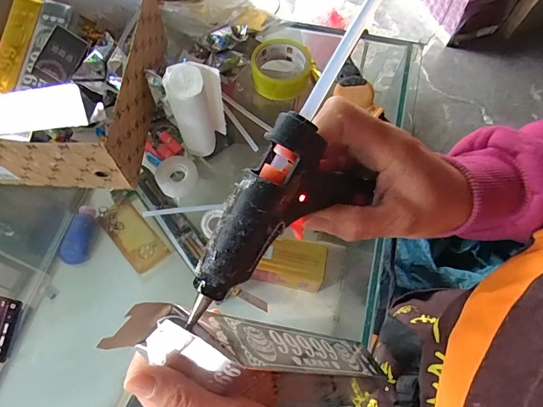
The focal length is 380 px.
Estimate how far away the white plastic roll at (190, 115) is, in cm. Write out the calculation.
Endpoints: (187, 61), (208, 156)
True size ≈ 12.9 cm
Apparent size = √((208 − 187)² + (156 − 61)²) = 97 px
Distance from the camera = focal length × true size / apparent size = 380 × 12.9 / 97 = 50.5 cm
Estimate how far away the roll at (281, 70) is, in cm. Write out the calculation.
Endpoints: (281, 38), (281, 102)
True size ≈ 9.9 cm
Apparent size = 102 − 38 = 64 px
Distance from the camera = focal length × true size / apparent size = 380 × 9.9 / 64 = 58.8 cm
